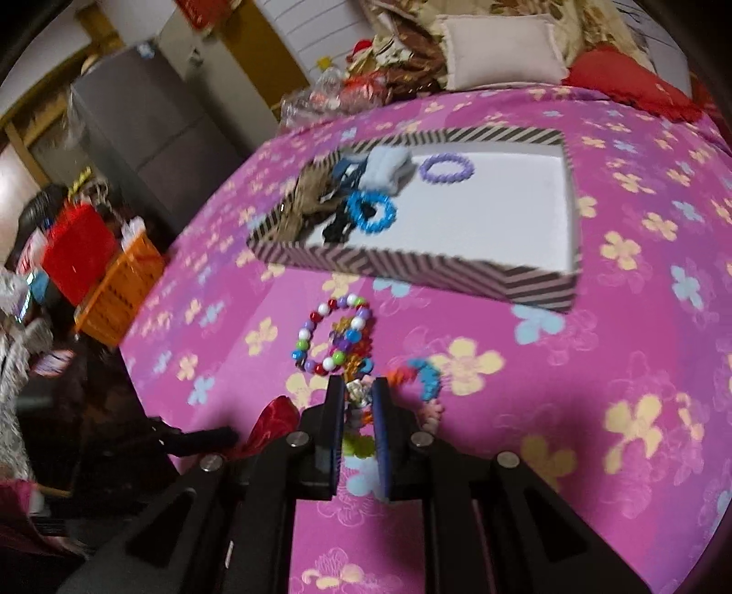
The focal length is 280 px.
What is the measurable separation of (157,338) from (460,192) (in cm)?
48.3

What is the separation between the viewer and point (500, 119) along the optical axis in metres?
0.328

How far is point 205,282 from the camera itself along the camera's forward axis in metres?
0.401

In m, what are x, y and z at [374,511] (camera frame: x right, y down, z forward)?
(0.012, 0.111, 0.127)

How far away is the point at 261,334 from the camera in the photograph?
26.0cm

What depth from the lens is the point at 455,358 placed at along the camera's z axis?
0.162 metres

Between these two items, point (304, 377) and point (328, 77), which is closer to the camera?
point (304, 377)

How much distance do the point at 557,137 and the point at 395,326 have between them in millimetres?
282

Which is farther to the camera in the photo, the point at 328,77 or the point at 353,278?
the point at 328,77

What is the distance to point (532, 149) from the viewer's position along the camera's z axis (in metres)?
0.233

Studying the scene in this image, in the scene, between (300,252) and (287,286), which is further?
(287,286)

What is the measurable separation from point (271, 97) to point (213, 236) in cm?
118.8

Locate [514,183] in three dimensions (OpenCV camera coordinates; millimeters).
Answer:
(161, -130, 225)

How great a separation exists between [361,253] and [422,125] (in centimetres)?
34.1

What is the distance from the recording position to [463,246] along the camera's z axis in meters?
0.210

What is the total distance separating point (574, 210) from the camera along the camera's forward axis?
0.143m

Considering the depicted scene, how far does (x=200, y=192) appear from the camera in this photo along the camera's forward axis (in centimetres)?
120.0
